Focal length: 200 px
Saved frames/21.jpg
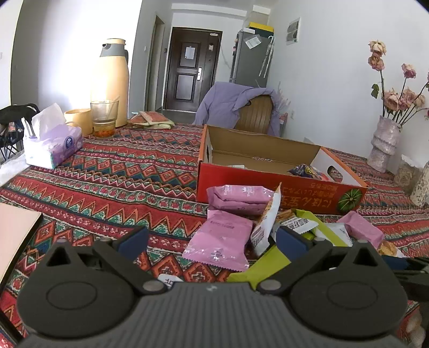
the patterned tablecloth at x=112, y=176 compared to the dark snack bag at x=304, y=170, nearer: the patterned tablecloth
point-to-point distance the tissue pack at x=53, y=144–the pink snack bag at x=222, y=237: 38 centimeters
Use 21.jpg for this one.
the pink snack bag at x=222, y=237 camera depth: 23 centimeters
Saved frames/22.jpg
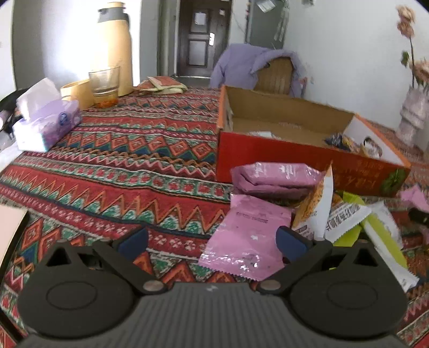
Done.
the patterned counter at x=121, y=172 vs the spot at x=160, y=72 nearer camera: the patterned counter at x=121, y=172
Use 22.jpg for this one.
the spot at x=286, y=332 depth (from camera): 4 centimeters
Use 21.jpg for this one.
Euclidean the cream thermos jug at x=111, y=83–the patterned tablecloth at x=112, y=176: 39 centimeters
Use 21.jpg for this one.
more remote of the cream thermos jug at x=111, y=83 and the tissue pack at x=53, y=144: the cream thermos jug
